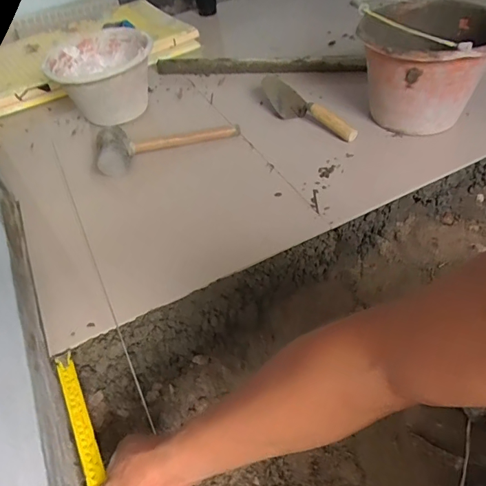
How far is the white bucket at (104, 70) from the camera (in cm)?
97.7
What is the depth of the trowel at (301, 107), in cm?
92.6
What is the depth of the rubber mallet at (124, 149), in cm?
87.7
